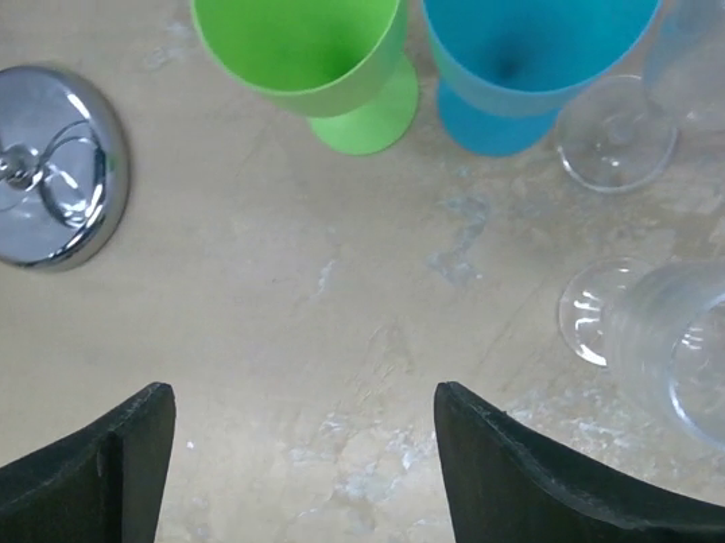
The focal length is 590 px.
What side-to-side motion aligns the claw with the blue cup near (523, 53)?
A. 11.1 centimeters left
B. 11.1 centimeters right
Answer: B
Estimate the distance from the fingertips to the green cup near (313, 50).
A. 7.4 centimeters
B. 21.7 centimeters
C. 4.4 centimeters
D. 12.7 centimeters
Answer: B
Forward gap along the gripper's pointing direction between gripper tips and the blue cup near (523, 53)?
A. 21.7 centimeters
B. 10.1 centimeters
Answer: A
